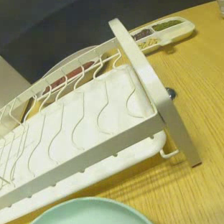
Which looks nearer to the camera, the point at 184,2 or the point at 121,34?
the point at 121,34

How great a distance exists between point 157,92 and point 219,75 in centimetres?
19.4

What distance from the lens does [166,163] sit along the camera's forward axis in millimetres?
227

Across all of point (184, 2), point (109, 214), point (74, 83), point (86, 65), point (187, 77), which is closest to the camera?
point (109, 214)

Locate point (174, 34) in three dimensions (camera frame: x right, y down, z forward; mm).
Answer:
(121, -192, 461)

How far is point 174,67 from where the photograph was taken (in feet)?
1.245

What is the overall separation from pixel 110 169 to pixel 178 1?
75.6 centimetres

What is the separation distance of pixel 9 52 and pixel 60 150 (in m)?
0.596

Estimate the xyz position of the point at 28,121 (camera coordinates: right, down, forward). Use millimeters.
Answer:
(-174, 16, 470)

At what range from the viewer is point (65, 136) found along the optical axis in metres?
0.360

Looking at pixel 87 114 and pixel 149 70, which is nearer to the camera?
pixel 149 70

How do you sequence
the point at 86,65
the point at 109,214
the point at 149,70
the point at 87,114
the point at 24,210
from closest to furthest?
1. the point at 149,70
2. the point at 109,214
3. the point at 24,210
4. the point at 87,114
5. the point at 86,65

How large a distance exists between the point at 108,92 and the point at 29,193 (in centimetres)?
23.2

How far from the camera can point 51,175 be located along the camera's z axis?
7.69 inches

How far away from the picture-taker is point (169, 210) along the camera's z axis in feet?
0.592

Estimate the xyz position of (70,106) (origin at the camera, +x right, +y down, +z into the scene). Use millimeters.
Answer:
(-74, -13, 421)

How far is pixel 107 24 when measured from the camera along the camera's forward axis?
2.496 feet

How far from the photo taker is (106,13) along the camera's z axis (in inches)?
29.05

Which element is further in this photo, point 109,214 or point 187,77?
point 187,77

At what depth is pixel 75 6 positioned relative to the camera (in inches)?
27.84

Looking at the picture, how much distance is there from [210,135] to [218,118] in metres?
0.028

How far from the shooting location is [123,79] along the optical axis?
396 millimetres

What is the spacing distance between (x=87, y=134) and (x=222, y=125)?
185mm
